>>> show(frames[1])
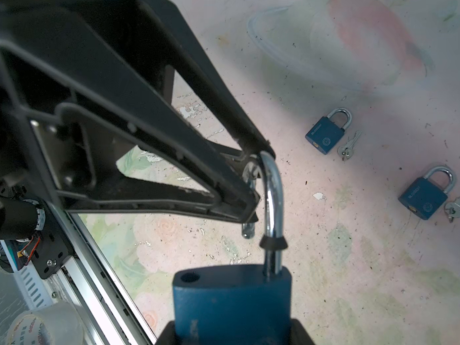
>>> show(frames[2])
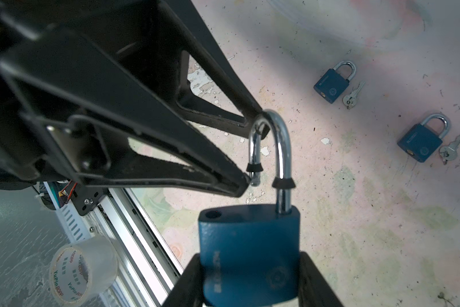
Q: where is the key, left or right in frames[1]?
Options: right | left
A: right
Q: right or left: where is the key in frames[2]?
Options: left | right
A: right
